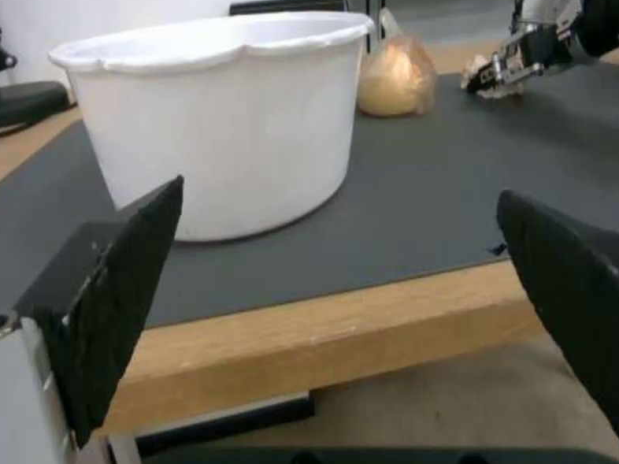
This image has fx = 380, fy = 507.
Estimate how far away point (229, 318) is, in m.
0.189
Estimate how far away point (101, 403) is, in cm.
8.0
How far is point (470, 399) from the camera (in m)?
1.119
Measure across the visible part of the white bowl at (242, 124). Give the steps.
Physical size ≈ 16.4 cm
Opposite edges: (94, 147), (354, 107)
Size in the image = √((354 - 94)² + (147 - 107)²) = 263 px
